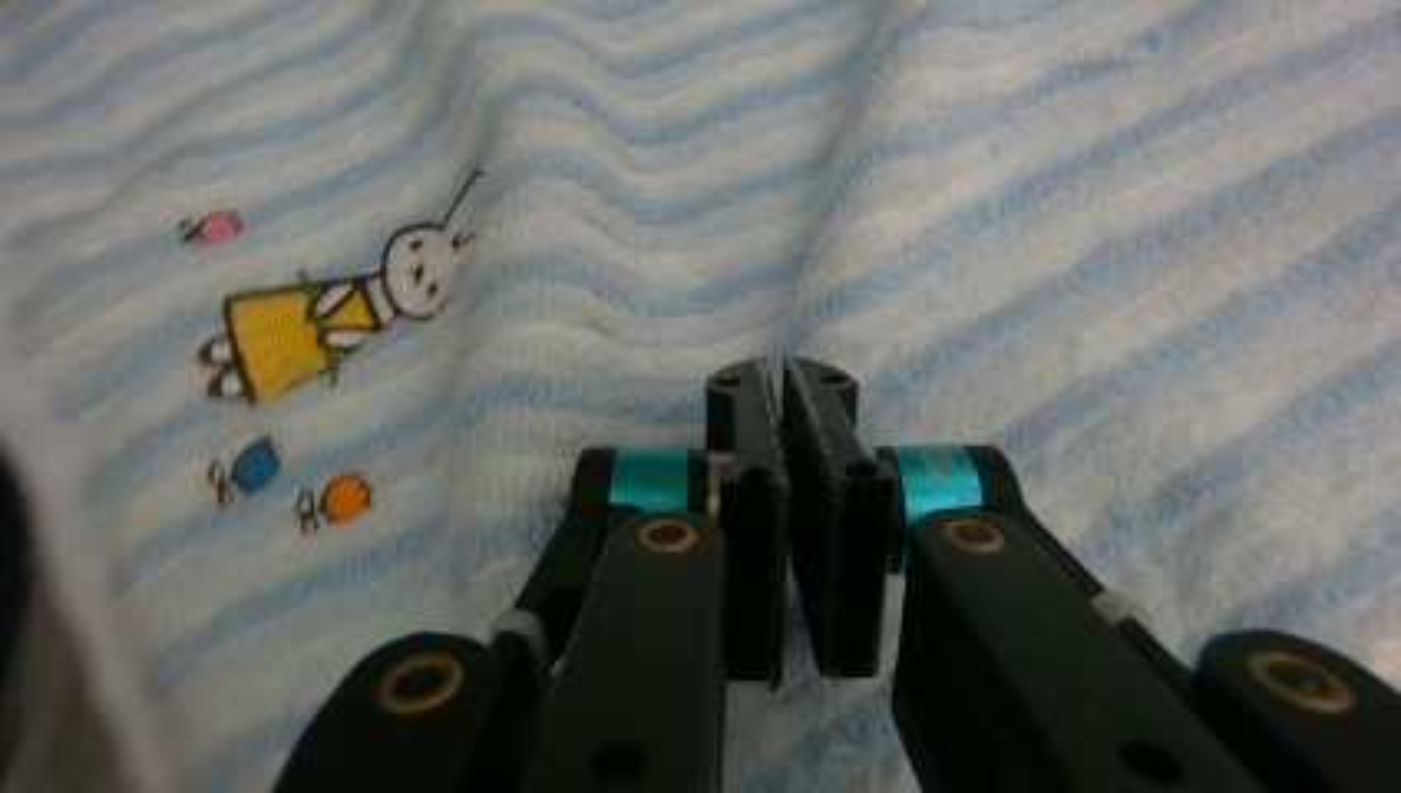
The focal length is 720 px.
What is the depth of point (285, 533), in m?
0.140
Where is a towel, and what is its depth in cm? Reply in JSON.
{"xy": [404, 229], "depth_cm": 16.1}
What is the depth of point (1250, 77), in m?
0.157
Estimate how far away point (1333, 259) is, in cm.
14.3
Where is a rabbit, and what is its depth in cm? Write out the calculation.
Pixel: (299, 325)
Endpoints: (216, 370), (465, 247)
Size in pixels = √((465 - 216)² + (370 - 247)²) = 278 px
Physical size ≈ 5.8 cm
Depth = focal length · physical size / size in pixels = 720 · 5.8 / 278 = 15.0 cm
